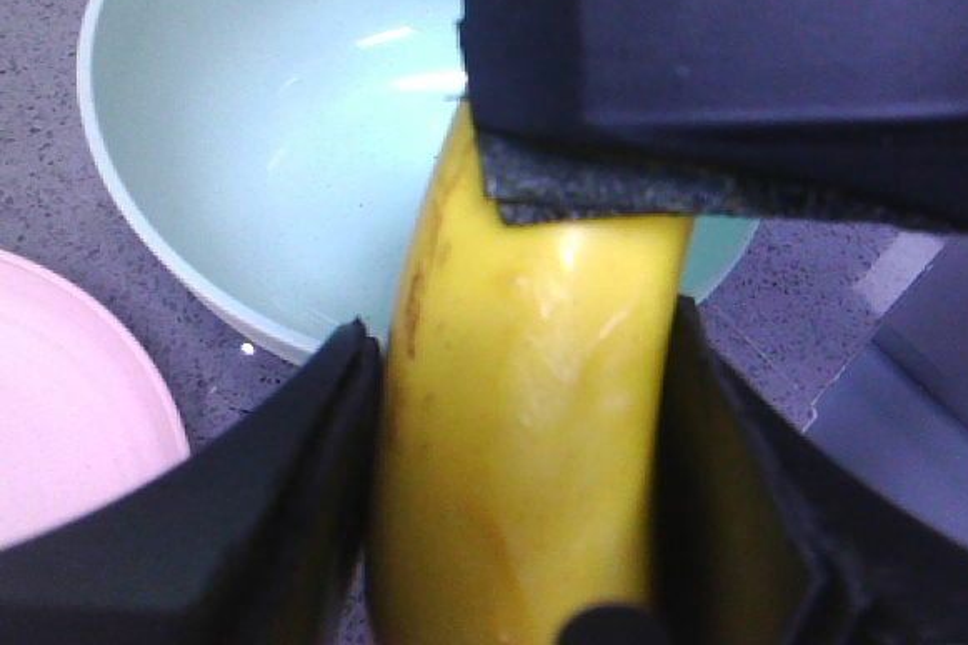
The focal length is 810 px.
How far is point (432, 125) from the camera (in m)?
0.323
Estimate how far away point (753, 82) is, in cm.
8.1
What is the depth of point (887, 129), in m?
0.077
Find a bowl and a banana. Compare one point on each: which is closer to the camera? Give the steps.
Bowl: pixel (272, 79), depth ≈ 29.6 cm
Banana: pixel (512, 494), depth ≈ 9.9 cm
Compare the depths: 9.9 < 29.6
Closer: banana
